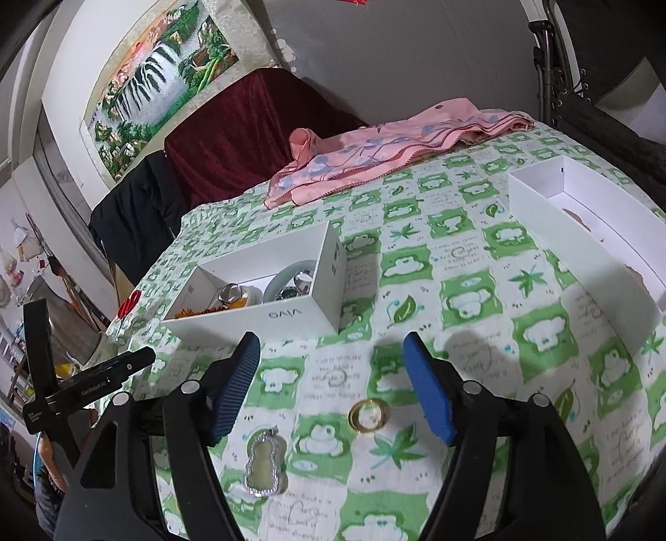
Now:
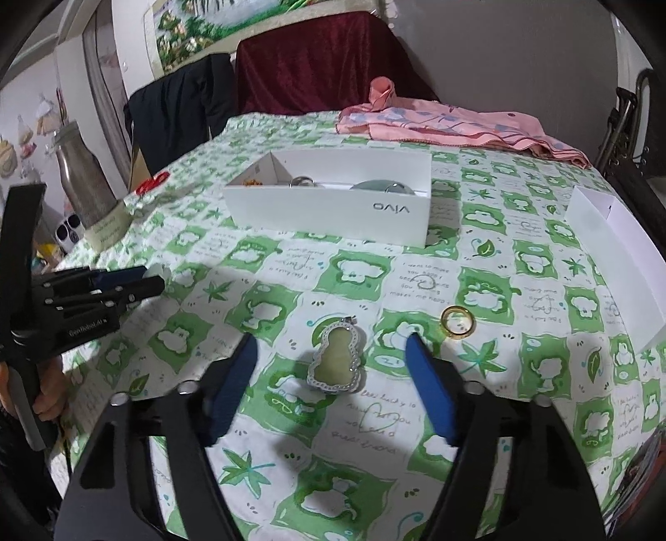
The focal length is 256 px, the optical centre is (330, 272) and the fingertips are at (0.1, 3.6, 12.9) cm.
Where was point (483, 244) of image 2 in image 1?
[402, 305]
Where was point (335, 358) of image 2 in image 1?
[263, 465]
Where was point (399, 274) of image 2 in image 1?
[311, 374]
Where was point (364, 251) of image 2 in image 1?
[282, 355]
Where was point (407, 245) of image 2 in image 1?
[321, 336]
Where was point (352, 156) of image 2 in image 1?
[266, 248]
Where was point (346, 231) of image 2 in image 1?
[267, 337]
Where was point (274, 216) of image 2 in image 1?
[211, 336]
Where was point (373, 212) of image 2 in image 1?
[272, 320]
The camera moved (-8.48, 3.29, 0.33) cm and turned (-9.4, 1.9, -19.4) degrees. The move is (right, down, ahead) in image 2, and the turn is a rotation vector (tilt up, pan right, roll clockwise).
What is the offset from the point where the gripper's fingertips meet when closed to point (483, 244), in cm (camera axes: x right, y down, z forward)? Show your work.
In image 1: (402, 305)
Lens distortion: too large to triangulate
Depth ≈ 18.2 cm
Right of the camera ≈ 12.5 cm
Down from the camera ≈ -2.4 cm
Offset = (right, down, depth) − fingertips = (12.5, -2.4, 18.2) − (0.1, 3.6, 12.9) = (12.4, -6.0, 5.3) cm
Between the fingers? no
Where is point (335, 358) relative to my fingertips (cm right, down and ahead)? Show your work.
In image 1: (263, 465)
Lens distortion: too large to triangulate
Depth ≈ 13.4 cm
Right of the camera = (x − centre x) × depth / focal length = (335 − 330) × 13.4 / 256 = 0.3 cm
Down from the camera = (y − centre y) × depth / focal length = (358 − 272) × 13.4 / 256 = 4.5 cm
Offset = (right, down, depth) − fingertips = (0.3, 4.5, 13.4) − (0.1, 3.6, 12.9) = (0.2, 0.9, 0.5) cm
Between the fingers? maybe
